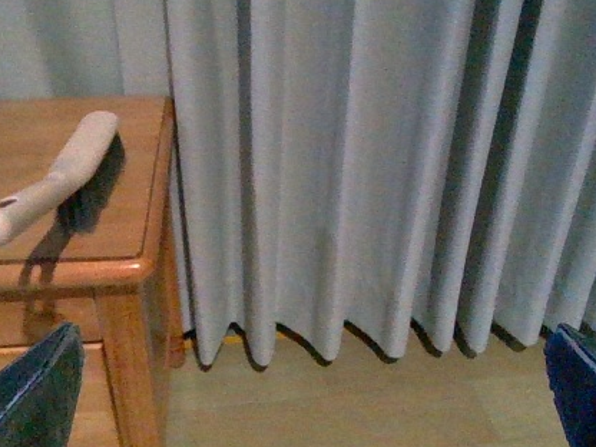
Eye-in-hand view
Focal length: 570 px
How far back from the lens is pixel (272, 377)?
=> 1.023 metres
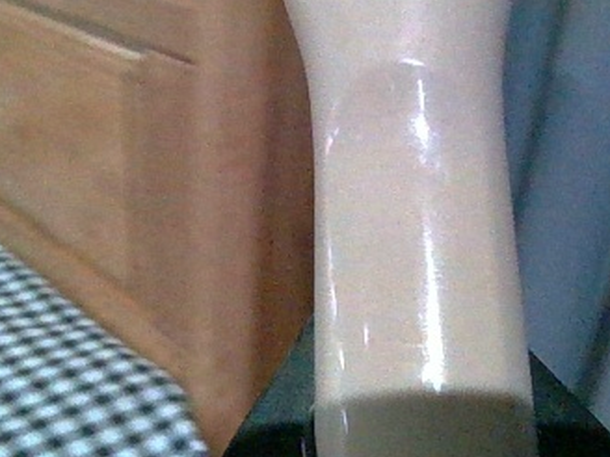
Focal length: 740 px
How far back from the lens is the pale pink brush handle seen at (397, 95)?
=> 0.080 metres
